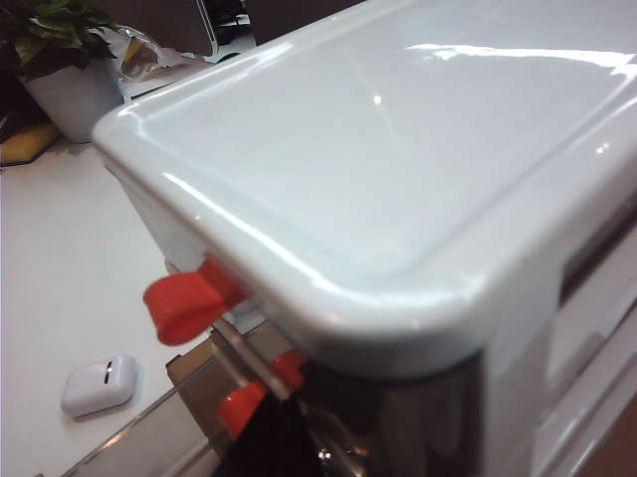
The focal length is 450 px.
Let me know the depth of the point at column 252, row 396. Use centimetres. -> About 13.4 centimetres
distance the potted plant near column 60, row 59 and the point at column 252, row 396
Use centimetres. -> About 77.5 centimetres
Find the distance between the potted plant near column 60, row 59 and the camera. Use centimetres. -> About 71.5 centimetres
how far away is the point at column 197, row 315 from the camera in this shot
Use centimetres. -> About 10.5 centimetres
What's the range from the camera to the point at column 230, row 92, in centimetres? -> About 13.8 centimetres
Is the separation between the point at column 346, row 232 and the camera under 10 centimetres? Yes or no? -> Yes
